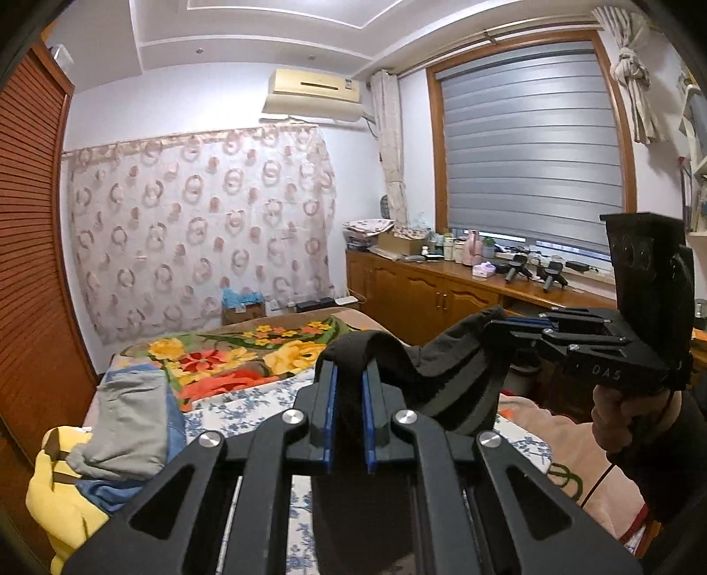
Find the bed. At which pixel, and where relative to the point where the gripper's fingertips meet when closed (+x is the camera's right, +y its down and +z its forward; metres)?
(248, 354), offset (-0.486, 0.250, 1.060)

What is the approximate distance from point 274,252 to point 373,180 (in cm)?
119.5

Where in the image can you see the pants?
(442, 376)

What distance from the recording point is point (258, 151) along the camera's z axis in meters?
1.857

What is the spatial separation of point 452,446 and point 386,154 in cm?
244.6

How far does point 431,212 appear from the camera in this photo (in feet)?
6.840

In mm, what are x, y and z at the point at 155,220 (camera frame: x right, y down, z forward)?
(-1442, -535, 1568)

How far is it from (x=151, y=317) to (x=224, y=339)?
96.9 cm

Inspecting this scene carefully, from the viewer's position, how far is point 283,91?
1631 mm

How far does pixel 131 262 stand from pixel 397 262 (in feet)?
6.592

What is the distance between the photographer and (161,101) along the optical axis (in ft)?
4.270

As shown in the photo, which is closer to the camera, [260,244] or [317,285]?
[260,244]

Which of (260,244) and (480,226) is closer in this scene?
(480,226)

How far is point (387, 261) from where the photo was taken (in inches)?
79.93

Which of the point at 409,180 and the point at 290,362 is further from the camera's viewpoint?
the point at 409,180

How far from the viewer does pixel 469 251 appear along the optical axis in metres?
1.649

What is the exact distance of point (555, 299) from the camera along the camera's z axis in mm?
1070

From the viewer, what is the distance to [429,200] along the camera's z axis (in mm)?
2080

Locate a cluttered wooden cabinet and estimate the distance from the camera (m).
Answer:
[420, 291], 1.793 m

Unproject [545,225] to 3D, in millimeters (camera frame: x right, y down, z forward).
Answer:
(1223, -431, 1359)
